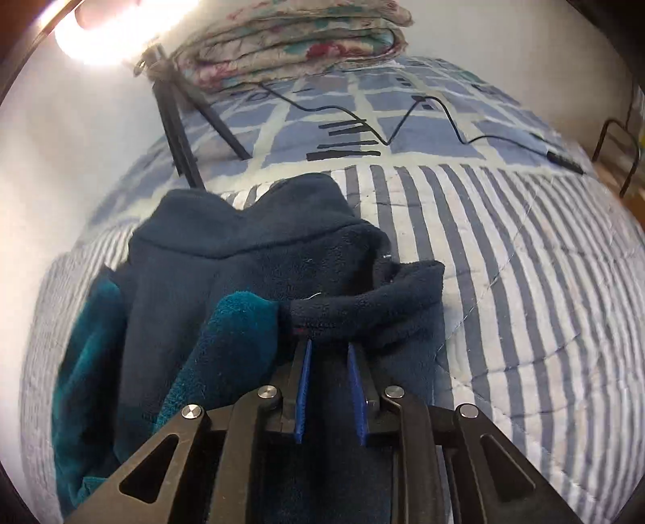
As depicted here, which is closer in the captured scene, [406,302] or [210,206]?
[406,302]

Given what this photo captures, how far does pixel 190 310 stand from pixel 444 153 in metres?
0.268

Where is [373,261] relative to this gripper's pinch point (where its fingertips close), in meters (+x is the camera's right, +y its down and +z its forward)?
(0.025, -0.045, 0.002)

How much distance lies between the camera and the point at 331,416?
9.6 cm

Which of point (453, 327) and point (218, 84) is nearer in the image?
point (453, 327)

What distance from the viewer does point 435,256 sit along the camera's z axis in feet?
0.471

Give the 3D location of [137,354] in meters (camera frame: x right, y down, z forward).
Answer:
(-0.114, 0.047, 0.113)

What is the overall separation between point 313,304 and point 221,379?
0.173 ft

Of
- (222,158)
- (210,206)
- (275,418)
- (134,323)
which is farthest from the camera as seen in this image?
(222,158)

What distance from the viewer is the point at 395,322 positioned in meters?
0.110

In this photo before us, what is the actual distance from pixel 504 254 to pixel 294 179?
0.525 ft

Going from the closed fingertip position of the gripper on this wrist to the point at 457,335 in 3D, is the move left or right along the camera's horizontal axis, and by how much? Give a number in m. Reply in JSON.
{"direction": "right", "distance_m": 0.069}

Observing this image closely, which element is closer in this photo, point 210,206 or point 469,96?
point 210,206

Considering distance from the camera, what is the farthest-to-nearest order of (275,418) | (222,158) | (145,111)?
1. (145,111)
2. (222,158)
3. (275,418)

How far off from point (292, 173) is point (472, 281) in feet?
0.618

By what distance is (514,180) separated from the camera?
173mm

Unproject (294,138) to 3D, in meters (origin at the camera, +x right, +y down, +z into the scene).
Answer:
(-0.040, -0.178, 0.280)

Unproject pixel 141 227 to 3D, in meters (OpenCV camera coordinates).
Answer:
(-0.168, -0.045, 0.177)

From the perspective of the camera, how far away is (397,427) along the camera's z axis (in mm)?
61

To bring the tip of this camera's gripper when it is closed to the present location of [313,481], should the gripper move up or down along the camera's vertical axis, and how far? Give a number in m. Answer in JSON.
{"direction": "down", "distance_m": 0.052}

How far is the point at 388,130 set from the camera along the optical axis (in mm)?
257

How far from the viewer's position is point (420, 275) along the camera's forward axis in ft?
0.376

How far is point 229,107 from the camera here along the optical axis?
458 millimetres

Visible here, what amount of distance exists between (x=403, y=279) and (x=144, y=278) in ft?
0.567

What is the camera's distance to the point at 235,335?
92 millimetres

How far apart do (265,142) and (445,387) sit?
32.8cm

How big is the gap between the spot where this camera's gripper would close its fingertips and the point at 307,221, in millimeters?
71
